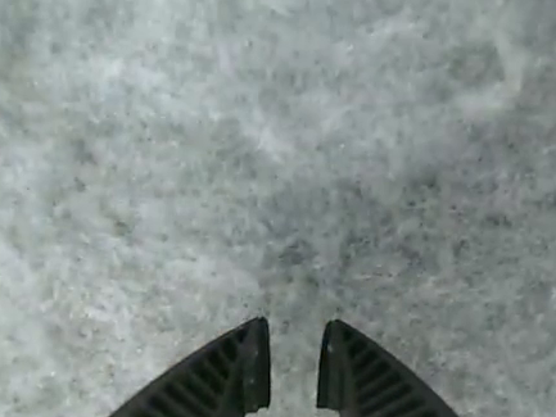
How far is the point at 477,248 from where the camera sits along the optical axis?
0.133 meters

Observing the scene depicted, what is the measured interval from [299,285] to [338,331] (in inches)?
0.66

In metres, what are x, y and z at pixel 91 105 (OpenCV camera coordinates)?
(-0.041, -0.023, 0.133)

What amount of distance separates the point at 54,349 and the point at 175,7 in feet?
0.272

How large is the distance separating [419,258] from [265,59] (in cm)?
5.7

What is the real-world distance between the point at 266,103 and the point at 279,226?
0.028m

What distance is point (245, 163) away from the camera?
133 mm

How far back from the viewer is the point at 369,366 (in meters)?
0.110

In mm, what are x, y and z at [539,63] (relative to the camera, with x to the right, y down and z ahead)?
(59, -33, 130)

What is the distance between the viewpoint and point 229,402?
0.102m

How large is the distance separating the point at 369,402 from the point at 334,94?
0.068 m

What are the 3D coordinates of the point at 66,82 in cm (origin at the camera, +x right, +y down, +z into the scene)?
(-4.6, -2.7, 13.3)

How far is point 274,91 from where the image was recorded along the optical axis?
0.431 ft

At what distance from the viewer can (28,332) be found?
138 millimetres

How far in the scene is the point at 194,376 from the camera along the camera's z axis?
10.6 centimetres

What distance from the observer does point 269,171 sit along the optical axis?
133mm

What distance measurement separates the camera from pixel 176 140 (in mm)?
133

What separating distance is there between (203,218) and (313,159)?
0.029m
